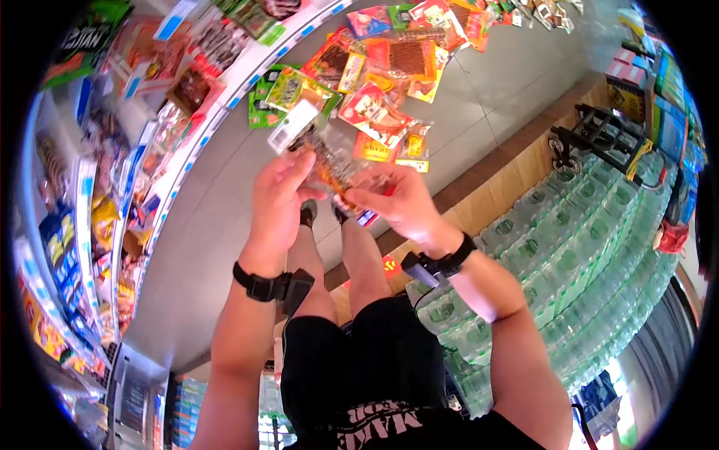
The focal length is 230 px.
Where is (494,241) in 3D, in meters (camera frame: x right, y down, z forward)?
(0.676, 0.107, 1.051)

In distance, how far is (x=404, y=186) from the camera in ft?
0.945

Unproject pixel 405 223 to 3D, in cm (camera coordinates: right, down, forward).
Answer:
(5.1, 0.3, 28.7)

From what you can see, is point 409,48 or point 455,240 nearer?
point 455,240

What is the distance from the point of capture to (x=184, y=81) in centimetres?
49.4

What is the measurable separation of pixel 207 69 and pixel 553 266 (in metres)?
1.575

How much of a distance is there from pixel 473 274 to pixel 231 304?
35.3 centimetres

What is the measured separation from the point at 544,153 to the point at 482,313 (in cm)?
111.8

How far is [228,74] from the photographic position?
0.571 m

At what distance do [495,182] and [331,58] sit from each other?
0.919 m

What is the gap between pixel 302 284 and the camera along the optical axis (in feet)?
0.965

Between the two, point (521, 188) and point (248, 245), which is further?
point (521, 188)

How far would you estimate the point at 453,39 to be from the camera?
0.666m

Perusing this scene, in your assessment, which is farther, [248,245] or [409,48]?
[409,48]

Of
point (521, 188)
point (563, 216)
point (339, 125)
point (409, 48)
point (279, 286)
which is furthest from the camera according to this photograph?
point (339, 125)

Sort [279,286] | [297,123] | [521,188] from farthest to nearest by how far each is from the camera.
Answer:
[521,188], [279,286], [297,123]

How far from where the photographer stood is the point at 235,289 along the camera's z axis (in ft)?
0.870

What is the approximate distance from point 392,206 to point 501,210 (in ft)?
3.549

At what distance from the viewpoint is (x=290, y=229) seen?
28.4 cm

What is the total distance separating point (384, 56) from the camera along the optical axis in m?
0.692

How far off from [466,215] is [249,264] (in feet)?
3.372

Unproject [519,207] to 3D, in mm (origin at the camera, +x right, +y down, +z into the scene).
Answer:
(849, -69, 1053)

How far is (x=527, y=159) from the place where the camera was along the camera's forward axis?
3.057 ft
